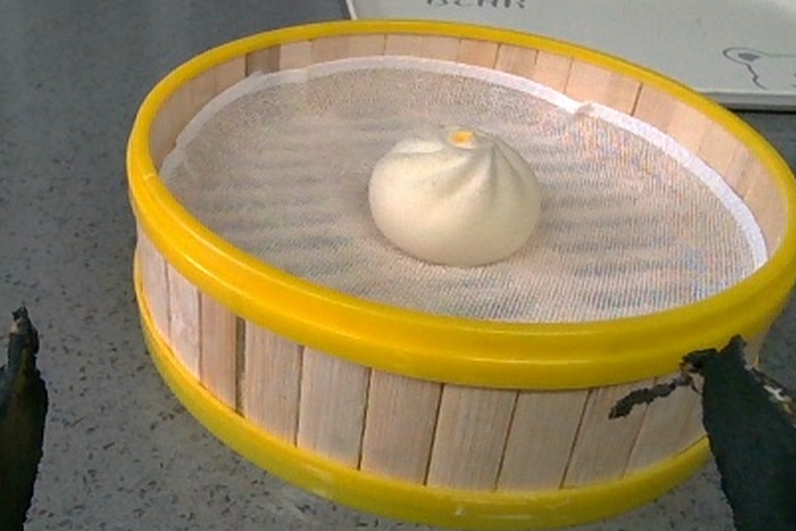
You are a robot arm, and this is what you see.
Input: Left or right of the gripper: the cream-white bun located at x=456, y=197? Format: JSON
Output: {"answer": "right"}
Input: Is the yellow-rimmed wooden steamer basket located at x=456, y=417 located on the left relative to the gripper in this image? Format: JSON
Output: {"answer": false}
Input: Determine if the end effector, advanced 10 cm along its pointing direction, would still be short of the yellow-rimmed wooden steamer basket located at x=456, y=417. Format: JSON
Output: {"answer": false}
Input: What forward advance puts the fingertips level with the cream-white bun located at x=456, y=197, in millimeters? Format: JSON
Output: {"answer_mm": 145}
